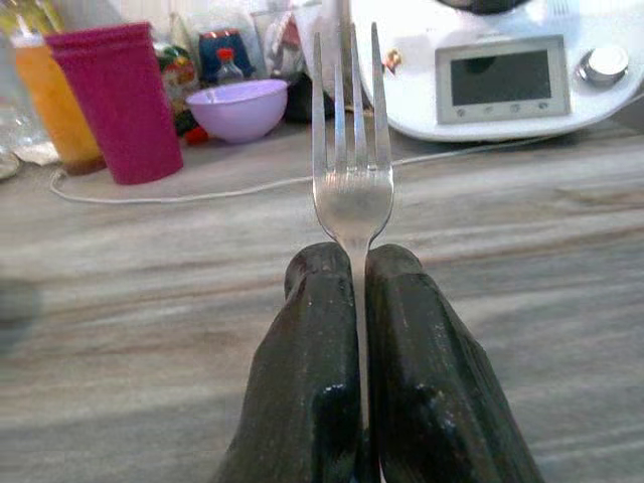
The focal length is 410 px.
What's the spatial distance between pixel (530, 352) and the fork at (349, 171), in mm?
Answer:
120 mm
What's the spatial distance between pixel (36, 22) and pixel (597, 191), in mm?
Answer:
756 mm
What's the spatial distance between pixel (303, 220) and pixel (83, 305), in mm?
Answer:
159 mm
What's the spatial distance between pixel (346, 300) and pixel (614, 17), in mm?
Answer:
441 mm
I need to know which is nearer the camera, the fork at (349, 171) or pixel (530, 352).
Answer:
the fork at (349, 171)
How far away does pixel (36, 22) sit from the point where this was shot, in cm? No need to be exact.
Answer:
61 cm
